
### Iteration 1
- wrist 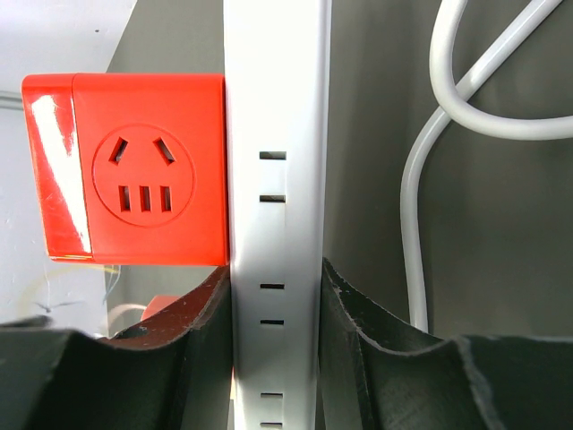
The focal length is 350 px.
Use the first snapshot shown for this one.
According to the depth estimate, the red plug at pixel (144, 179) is 10.6 centimetres from the camera.
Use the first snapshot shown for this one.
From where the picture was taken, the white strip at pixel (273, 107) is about 10.0 centimetres away.

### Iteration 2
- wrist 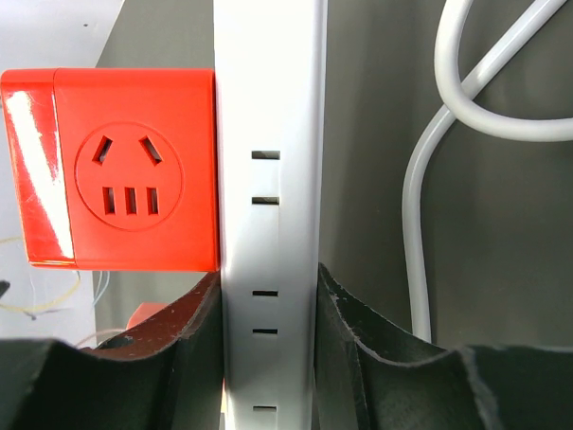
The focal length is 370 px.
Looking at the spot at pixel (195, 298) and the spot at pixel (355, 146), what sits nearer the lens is the spot at pixel (195, 298).
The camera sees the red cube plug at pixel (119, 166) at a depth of 10.4 centimetres.
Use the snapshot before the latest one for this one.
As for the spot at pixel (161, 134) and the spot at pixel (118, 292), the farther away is the spot at pixel (118, 292).
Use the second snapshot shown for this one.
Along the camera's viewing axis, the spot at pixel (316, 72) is 9.9 centimetres out.
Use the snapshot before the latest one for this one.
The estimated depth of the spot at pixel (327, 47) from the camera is 9.9 centimetres.
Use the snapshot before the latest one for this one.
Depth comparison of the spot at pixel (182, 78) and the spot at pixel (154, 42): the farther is the spot at pixel (154, 42).
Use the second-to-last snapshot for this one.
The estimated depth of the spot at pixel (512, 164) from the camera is 12.4 centimetres.
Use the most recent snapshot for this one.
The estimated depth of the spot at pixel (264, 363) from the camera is 11.9 centimetres.
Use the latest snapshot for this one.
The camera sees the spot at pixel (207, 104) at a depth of 10.1 centimetres.
